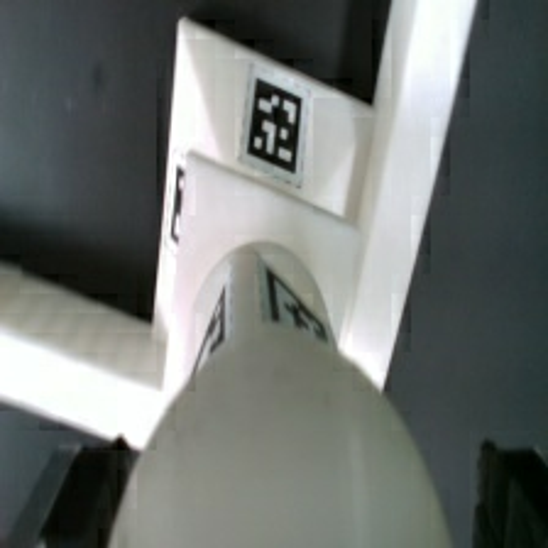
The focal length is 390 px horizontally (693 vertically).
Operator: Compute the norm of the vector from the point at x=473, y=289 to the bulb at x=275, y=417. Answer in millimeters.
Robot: 170 mm.
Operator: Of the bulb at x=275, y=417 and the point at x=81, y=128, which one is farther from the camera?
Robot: The point at x=81, y=128.
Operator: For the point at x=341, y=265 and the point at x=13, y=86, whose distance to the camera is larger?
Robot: The point at x=13, y=86.
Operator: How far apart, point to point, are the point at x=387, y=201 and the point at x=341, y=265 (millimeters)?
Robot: 41 mm.
